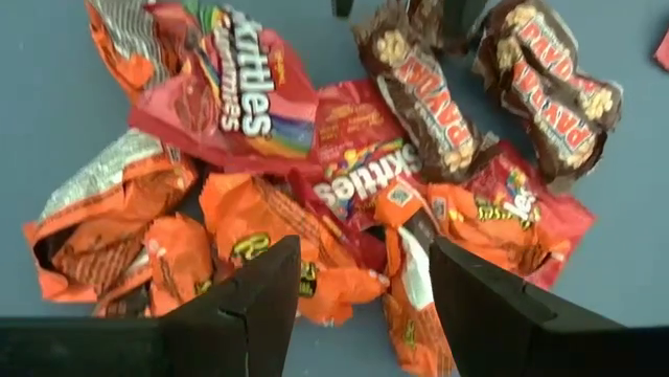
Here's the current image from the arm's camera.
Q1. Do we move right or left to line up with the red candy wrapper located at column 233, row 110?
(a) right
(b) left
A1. b

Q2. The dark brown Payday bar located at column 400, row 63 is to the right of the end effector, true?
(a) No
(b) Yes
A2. b

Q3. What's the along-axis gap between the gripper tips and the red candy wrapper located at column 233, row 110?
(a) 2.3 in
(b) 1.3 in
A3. b

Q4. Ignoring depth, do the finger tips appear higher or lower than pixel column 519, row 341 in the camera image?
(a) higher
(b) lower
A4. a

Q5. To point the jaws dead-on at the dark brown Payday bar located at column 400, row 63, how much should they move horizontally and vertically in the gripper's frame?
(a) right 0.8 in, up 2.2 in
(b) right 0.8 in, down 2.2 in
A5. a

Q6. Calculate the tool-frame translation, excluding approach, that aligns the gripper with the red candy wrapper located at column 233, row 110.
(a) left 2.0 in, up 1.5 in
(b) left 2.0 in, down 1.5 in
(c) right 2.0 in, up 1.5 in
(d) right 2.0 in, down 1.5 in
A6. a

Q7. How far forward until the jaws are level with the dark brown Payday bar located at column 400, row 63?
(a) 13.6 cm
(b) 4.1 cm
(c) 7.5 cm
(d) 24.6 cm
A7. c

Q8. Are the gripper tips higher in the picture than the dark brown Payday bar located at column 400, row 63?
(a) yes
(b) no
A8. b

